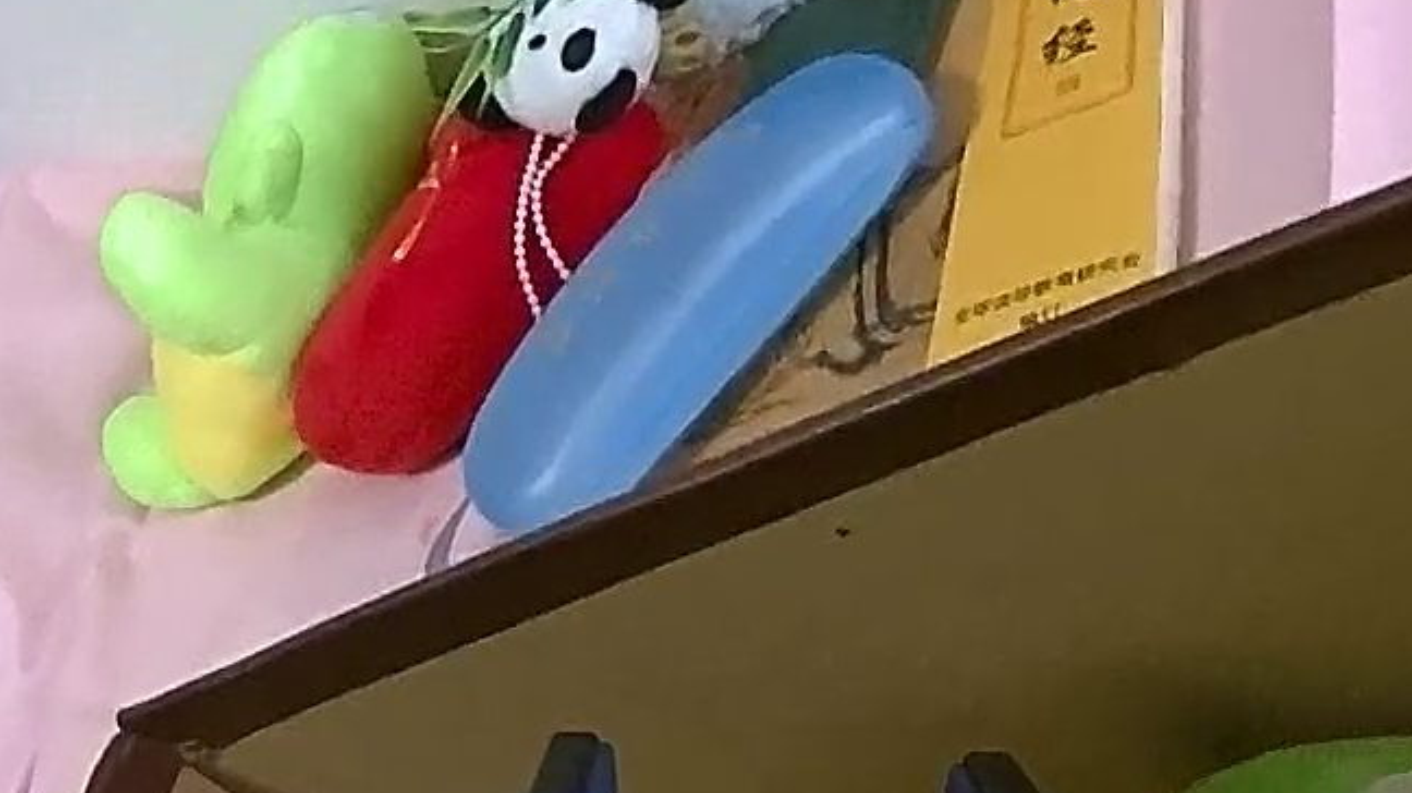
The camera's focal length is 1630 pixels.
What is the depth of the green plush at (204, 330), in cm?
56.3
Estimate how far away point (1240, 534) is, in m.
0.182
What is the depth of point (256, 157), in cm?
50.1
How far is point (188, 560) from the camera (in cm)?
52.1
